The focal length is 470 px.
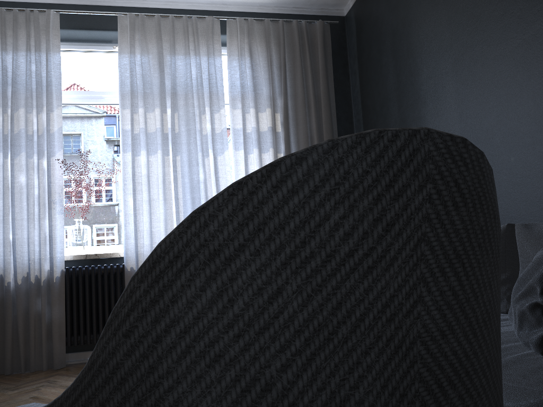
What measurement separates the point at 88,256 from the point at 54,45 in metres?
1.69

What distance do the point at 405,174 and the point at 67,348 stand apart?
386cm

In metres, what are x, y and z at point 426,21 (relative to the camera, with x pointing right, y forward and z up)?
(1.02, 3.08, 1.24)

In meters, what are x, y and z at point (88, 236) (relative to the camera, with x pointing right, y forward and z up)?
(-1.48, 3.80, -0.20)

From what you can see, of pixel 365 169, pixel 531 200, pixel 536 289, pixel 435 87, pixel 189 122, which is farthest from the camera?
pixel 189 122

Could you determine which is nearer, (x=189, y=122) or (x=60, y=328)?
(x=60, y=328)

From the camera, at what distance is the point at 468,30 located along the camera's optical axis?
8.73 ft

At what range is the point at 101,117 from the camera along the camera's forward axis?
13.5 feet

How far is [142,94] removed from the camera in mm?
3821

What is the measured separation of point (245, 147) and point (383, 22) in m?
1.47

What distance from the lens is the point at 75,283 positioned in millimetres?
3584

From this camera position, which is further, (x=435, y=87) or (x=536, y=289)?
(x=435, y=87)

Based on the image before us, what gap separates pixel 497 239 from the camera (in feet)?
1.57

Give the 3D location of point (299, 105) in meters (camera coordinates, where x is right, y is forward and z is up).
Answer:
(0.24, 4.06, 0.91)

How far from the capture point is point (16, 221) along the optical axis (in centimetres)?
349

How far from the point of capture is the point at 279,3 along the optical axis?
4262mm

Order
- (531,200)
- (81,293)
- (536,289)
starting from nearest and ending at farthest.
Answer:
1. (536,289)
2. (531,200)
3. (81,293)

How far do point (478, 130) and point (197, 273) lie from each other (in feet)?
8.57

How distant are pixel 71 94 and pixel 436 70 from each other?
298 centimetres

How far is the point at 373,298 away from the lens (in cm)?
37

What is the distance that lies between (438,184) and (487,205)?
85mm

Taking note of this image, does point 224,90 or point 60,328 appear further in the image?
point 224,90

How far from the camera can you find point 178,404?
14.3 inches
